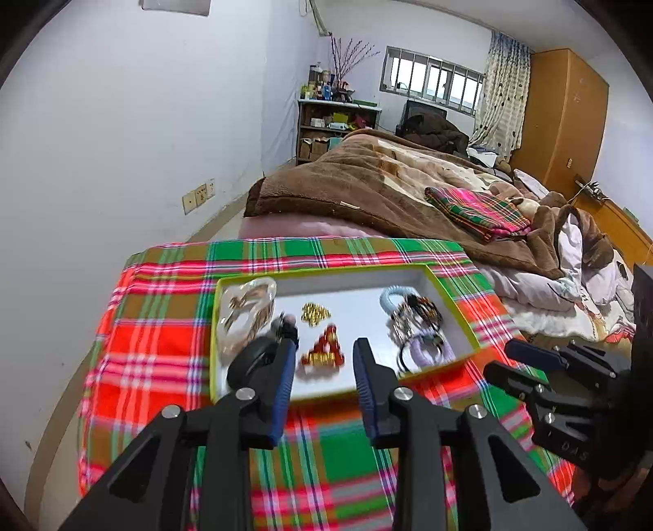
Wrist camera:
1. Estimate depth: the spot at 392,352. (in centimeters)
Its depth is about 26.2 cm.
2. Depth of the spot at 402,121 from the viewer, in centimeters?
I'd say 202.8 cm.
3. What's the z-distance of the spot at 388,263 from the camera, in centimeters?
It's 38.6 cm away.
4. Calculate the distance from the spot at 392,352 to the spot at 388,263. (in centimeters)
About 16.5 cm, straight-line.
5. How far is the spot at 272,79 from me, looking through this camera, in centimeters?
130.5 cm.
